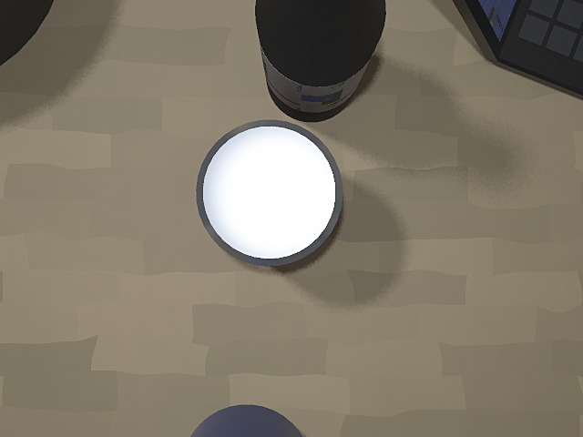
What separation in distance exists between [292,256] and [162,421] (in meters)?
0.180

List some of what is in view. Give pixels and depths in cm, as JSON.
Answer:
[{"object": "can", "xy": [269, 192], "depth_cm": 33.4}]

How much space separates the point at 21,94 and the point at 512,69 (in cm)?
32.4

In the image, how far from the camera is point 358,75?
1.118 feet

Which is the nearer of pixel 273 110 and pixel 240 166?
pixel 240 166

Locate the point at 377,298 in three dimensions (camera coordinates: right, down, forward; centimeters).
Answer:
(5.7, 5.3, 44.3)

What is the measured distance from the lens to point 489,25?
403 millimetres

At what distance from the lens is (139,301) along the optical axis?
44.3 centimetres

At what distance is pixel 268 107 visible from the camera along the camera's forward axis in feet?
1.459

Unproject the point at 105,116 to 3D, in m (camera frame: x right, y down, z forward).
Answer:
(-0.123, -0.067, 0.445)

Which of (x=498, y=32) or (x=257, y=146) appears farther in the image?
(x=498, y=32)

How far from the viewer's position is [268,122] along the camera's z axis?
33.7cm

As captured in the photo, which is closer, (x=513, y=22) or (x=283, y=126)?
(x=283, y=126)

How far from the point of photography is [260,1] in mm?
298

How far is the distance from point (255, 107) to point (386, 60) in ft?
0.303

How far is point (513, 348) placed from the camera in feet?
1.454

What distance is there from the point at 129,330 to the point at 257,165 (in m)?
0.173

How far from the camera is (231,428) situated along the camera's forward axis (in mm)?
392
